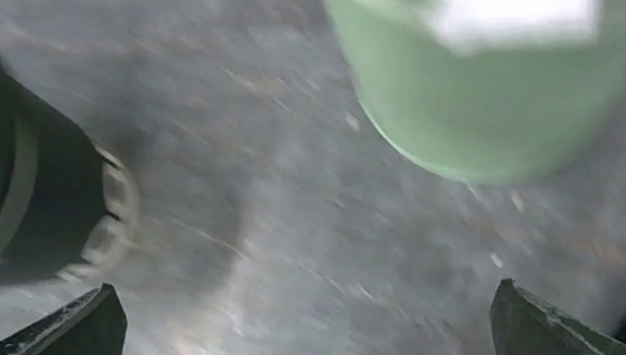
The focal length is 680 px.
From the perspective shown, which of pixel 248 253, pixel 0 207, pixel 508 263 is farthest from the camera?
pixel 248 253

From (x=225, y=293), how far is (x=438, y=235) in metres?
0.090

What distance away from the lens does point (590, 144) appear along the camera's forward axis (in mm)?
260

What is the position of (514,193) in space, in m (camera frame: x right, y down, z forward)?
(0.079, 0.007, 0.262)

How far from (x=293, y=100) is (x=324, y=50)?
0.025 metres

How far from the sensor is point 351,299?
26.6 cm

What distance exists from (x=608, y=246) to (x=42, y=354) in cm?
21.3

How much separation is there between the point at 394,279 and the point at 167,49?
0.469ft

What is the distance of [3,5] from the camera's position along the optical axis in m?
0.326

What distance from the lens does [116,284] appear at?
286 millimetres

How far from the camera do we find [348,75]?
0.935 feet

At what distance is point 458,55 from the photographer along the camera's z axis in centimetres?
14.6

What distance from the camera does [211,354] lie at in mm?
273

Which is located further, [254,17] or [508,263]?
[254,17]

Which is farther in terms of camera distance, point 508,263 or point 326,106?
point 326,106

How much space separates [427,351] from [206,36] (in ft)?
0.538

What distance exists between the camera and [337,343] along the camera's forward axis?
26.4 centimetres

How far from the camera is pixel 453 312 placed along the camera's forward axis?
25.7cm

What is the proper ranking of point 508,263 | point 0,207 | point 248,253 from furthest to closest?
point 248,253, point 508,263, point 0,207

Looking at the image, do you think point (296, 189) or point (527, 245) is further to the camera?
point (296, 189)

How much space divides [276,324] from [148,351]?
0.056 m

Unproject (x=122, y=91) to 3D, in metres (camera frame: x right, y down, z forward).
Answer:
(-0.085, -0.038, 0.304)

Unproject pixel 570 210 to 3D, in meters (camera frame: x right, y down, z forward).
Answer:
(0.099, 0.013, 0.256)
